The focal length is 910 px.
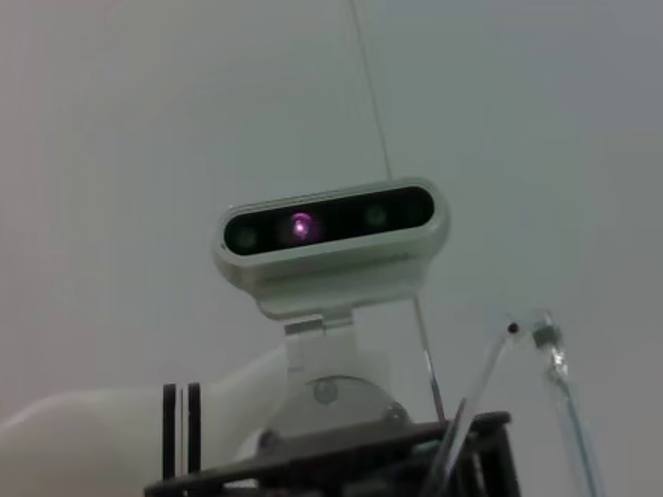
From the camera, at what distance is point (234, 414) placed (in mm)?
445

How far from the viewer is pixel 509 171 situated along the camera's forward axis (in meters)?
0.77

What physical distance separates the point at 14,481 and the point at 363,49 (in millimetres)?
457

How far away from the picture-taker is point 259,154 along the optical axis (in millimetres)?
756

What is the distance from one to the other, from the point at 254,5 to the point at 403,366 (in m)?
0.33

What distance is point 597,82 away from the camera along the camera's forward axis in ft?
2.50

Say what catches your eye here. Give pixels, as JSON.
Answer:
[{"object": "glasses", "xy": [561, 401]}]

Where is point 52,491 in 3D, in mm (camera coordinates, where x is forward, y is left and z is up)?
(429, 124, -108)

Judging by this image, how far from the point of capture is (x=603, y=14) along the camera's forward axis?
2.498ft

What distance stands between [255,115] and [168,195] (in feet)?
0.32

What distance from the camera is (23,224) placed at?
758mm

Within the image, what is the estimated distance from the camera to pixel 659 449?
2.575 feet

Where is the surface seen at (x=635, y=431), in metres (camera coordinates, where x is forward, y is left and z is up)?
(0.783, -0.261, -0.157)

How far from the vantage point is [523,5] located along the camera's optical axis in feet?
2.49

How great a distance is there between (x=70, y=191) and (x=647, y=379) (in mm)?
508
